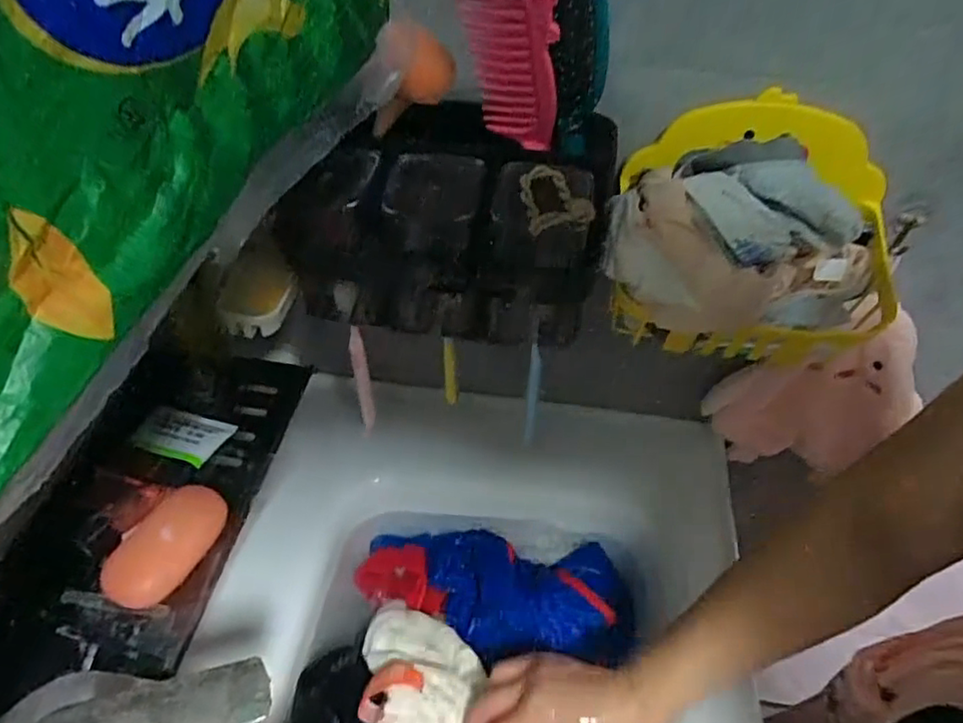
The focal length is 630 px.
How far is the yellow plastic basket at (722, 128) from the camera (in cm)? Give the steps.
Edges: (610, 296), (897, 296)
Real span ≈ 20.3 cm
Apparent span = 897 - 610 = 287 px
Depth = focal length * real span / apparent span = 630 * 20.3 / 287 = 44.6 cm
